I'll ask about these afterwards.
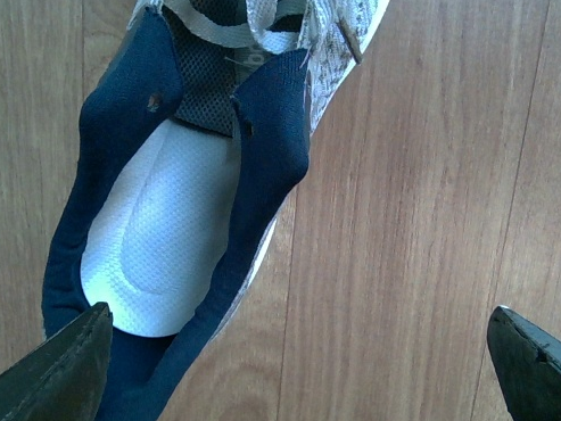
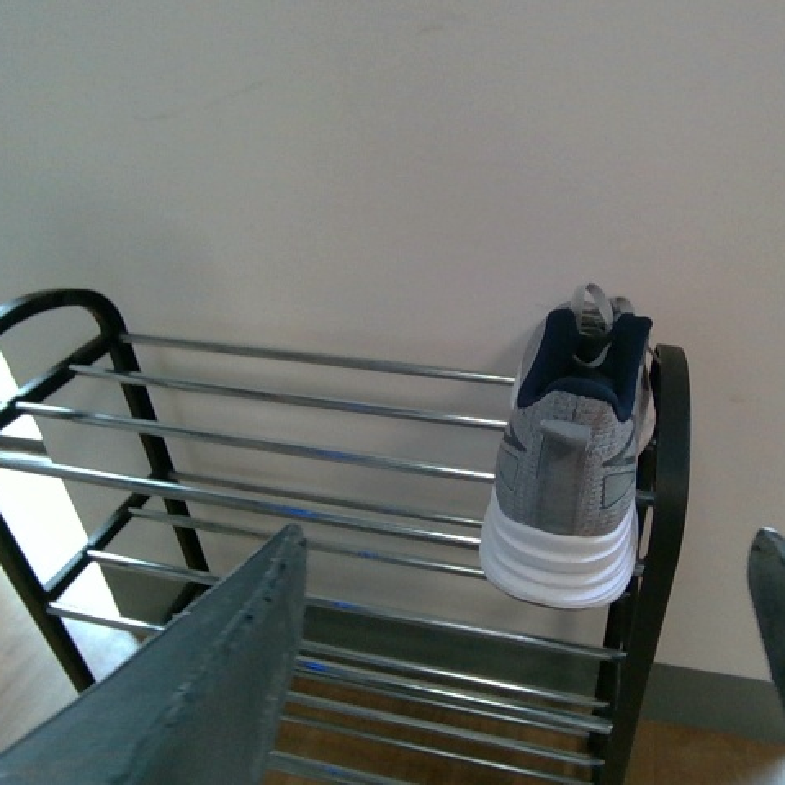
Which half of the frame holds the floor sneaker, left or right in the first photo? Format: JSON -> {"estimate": "left"}
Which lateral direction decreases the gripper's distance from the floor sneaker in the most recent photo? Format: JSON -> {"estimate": "right"}
